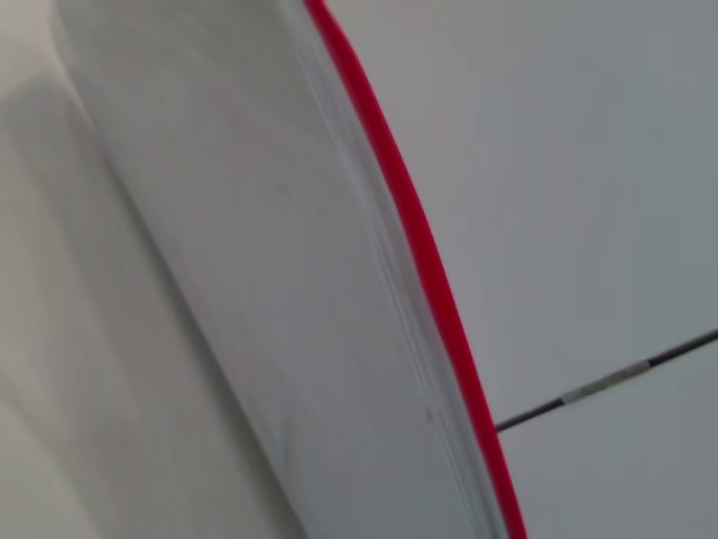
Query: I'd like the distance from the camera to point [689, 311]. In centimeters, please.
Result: 30.4
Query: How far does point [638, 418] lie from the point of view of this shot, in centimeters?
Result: 31.3
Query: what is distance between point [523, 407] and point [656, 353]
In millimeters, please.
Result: 65
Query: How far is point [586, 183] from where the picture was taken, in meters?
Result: 0.321
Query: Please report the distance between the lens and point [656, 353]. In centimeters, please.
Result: 31.0
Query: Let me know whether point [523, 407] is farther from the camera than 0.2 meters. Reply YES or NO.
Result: YES
